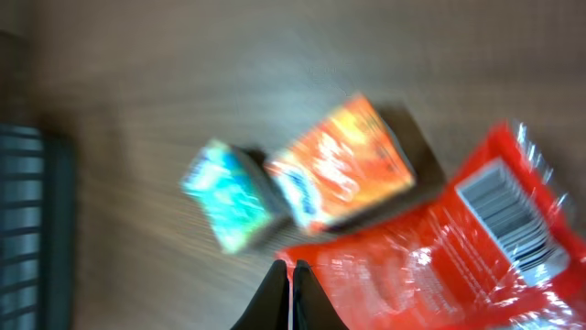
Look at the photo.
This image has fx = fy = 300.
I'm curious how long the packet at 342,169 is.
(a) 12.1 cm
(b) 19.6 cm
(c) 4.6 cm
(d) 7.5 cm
d
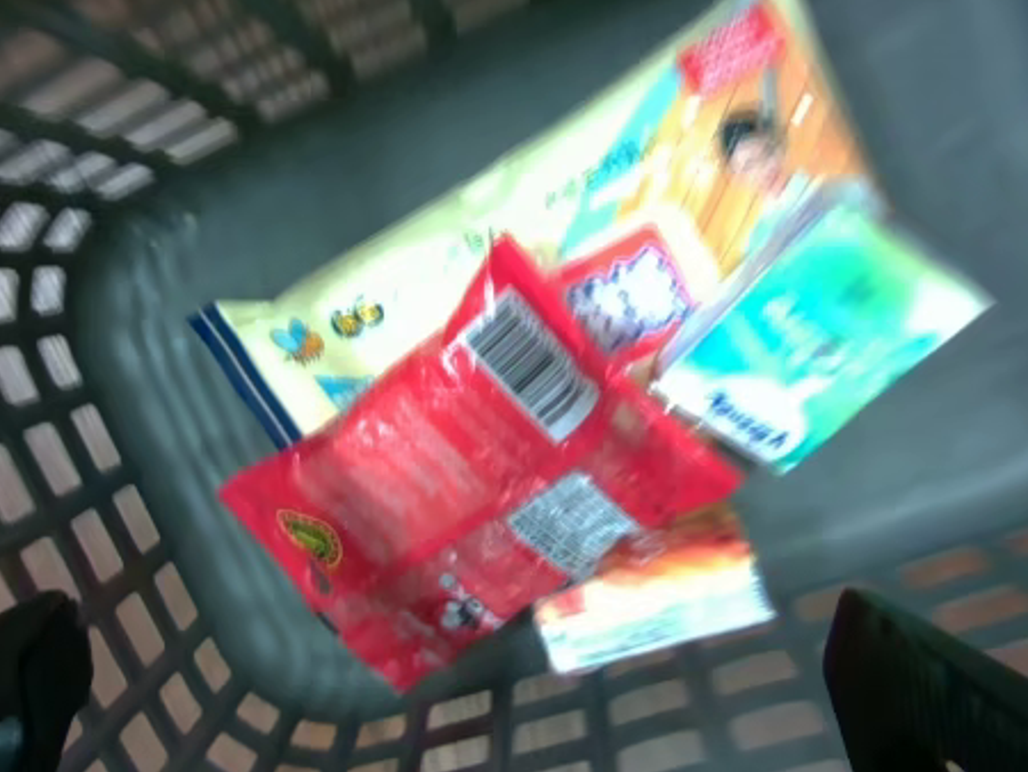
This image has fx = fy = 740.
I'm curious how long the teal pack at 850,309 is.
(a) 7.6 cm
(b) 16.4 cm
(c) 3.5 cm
a
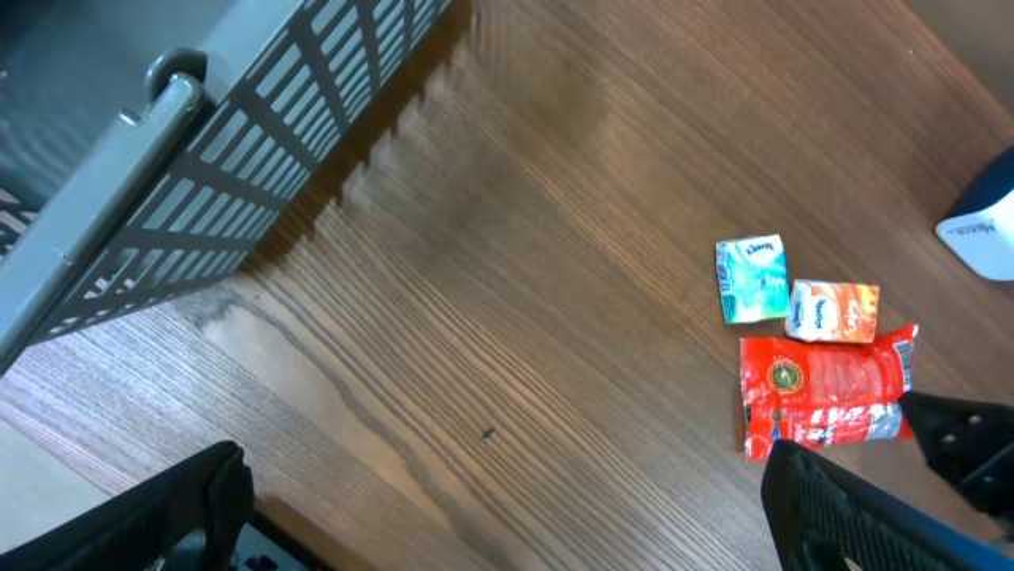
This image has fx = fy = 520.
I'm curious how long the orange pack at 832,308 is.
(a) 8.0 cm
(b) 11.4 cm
a
